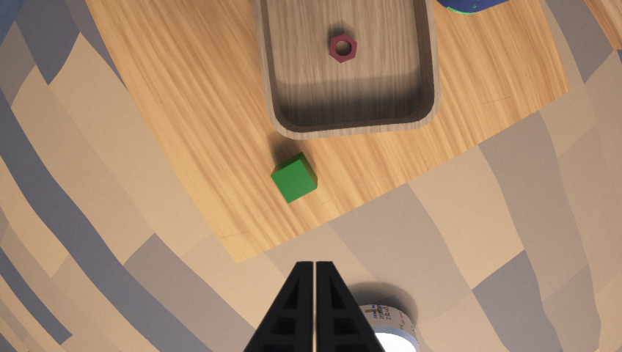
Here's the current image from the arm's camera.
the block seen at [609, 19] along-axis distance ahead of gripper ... 4in
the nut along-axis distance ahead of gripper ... 4in
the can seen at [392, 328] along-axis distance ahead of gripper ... 4in
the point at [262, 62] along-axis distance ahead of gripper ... 4in
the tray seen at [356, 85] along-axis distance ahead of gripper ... 5in
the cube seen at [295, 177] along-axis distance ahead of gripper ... 4in
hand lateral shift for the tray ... right 1in
